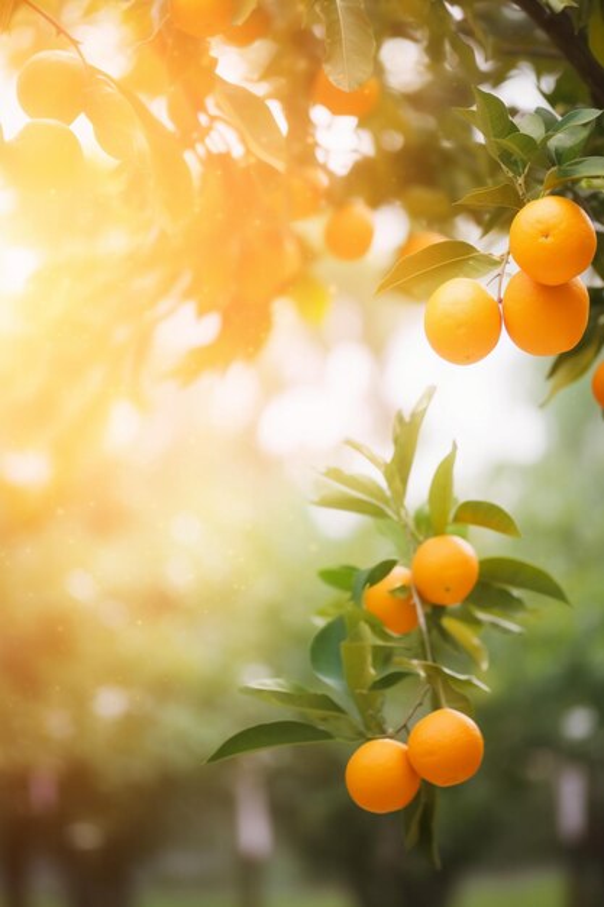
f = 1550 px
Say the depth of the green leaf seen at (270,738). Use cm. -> 136 cm
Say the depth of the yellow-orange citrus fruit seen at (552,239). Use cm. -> 117 cm
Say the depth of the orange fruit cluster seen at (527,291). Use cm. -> 121 cm
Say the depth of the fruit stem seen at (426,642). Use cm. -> 143 cm
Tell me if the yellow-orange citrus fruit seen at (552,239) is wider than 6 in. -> nope
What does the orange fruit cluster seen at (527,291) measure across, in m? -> 0.14 m
